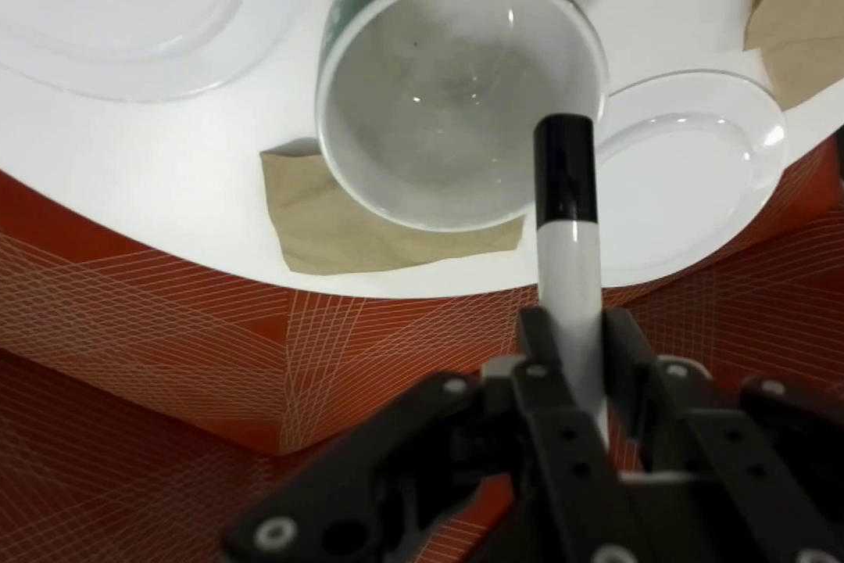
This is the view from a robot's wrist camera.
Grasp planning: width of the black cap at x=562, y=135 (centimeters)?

The width across the black cap at x=562, y=135 works out to 1.8 cm.

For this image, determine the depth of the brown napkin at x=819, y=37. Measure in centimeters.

The brown napkin at x=819, y=37 lies at roughly 33.1 cm from the camera.

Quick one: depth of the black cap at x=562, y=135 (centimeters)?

Seen from the camera, the black cap at x=562, y=135 lies at a depth of 17.3 cm.

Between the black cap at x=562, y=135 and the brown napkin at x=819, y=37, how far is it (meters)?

Straight-line distance, the brown napkin at x=819, y=37 to the black cap at x=562, y=135: 0.255 m.

